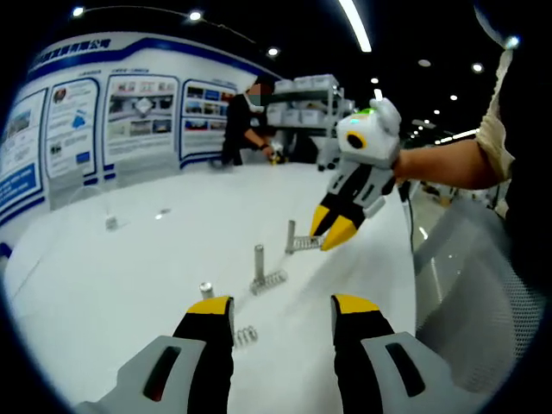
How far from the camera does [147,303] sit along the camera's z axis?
0.168 metres

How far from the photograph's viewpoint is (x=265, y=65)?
8.658 feet

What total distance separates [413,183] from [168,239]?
136.4 cm

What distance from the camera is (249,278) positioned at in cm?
24.6

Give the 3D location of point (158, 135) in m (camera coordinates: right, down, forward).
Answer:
(-1.411, -0.884, 1.670)

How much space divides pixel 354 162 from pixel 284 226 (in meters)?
0.224

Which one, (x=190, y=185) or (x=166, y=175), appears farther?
(x=166, y=175)

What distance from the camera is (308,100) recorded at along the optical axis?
8.448 ft

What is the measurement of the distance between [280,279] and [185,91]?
2.492m

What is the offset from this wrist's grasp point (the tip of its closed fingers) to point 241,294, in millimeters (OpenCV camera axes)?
(-52, 48, 99)

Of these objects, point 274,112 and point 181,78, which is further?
point 274,112

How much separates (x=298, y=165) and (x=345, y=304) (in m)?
1.635

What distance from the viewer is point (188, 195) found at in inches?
23.62

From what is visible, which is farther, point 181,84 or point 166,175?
point 181,84

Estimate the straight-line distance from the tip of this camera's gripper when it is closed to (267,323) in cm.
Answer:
8.9

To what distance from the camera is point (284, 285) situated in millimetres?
238

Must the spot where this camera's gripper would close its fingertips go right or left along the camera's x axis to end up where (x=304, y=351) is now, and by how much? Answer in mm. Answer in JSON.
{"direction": "right", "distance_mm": 22}

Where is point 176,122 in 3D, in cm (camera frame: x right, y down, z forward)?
(-126.3, -110.1, 180.6)

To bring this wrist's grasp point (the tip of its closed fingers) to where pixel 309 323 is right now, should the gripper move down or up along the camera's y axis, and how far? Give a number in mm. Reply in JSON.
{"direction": "down", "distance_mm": 67}

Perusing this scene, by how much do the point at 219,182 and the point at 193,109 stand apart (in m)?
1.842

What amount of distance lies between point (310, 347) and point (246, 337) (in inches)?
2.60

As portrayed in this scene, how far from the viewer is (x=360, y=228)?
424 mm

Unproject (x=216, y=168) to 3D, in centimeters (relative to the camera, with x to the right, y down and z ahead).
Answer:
(-38.6, -26.3, 105.8)

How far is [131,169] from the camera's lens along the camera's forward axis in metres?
0.759

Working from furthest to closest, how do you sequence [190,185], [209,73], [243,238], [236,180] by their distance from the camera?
[209,73] → [236,180] → [190,185] → [243,238]

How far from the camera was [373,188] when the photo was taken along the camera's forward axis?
0.204 meters

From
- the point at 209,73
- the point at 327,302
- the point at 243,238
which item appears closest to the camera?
the point at 327,302
